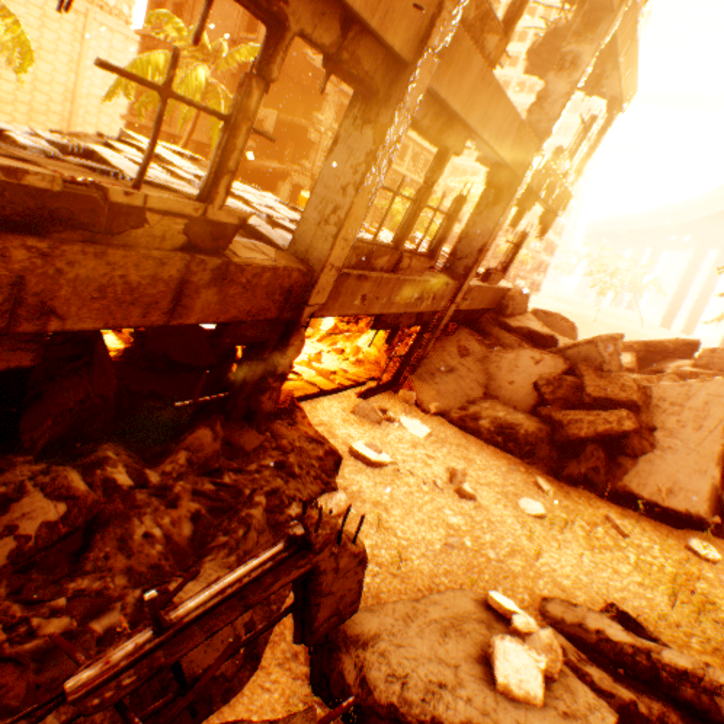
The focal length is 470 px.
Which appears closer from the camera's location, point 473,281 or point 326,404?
point 326,404

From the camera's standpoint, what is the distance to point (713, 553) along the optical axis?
26.5 ft

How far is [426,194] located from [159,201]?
166 inches

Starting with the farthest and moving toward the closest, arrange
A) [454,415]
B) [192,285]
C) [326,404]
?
[454,415] > [326,404] > [192,285]

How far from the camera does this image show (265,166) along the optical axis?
98.7 ft

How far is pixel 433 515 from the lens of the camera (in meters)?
6.54

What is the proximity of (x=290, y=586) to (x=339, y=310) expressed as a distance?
335 centimetres

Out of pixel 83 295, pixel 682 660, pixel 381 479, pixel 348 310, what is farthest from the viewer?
pixel 381 479

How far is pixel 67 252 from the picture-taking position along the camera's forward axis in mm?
3001

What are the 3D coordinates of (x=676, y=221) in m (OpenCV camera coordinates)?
(43.99, -19.77, 64.40)

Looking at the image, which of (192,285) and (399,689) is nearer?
(399,689)

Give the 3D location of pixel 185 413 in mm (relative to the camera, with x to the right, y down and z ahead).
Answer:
(-2052, 582, 5430)

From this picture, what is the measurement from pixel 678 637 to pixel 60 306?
7.35m

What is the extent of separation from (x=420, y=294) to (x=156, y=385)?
15.1 ft

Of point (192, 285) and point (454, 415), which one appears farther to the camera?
point (454, 415)

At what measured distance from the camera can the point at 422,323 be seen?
31.3 feet

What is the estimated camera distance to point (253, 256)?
181 inches

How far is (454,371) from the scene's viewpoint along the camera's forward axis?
11.0 m

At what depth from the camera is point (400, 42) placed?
4.18 metres

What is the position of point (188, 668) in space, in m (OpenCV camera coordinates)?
(-1.12, 1.94, 3.15)

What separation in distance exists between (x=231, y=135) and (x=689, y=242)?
9428 centimetres

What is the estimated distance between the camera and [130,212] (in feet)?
10.7

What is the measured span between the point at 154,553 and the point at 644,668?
15.0ft
